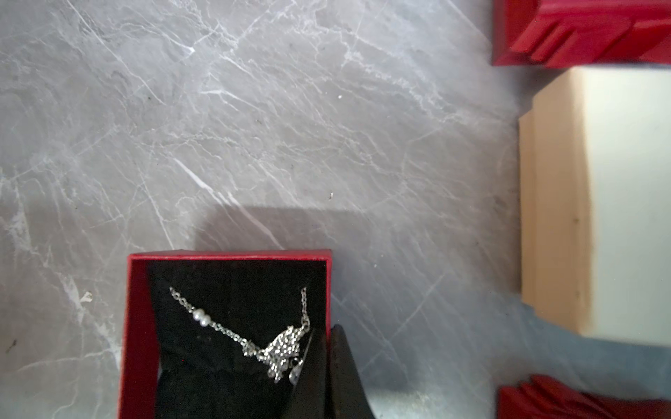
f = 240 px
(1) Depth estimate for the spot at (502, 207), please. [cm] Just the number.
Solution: 11.6
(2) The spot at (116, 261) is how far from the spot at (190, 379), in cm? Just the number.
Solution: 8.0
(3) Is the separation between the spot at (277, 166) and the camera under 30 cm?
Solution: yes
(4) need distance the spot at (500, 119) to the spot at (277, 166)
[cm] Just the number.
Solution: 12.0
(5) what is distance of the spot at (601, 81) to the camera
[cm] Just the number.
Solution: 8.2
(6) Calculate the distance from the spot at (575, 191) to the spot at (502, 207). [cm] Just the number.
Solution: 3.4
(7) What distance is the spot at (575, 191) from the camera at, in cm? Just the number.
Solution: 8.2
